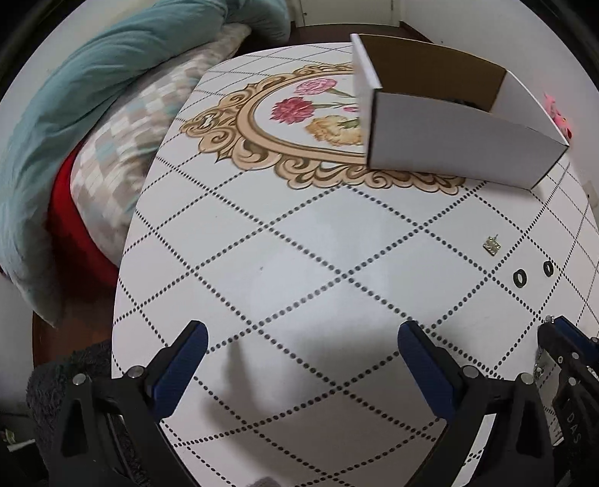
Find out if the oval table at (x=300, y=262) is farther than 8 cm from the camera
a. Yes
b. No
a
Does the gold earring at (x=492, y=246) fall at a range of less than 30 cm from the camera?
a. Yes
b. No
a
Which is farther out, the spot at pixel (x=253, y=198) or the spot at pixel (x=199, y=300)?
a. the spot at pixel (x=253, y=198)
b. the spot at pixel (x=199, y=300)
a
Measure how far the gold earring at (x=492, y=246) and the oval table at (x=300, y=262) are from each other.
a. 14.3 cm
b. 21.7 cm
a
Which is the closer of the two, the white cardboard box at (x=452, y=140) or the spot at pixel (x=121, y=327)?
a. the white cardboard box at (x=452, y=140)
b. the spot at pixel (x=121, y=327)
a
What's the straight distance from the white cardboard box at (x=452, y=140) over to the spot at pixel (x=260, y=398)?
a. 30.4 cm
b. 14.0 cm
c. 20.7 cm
c
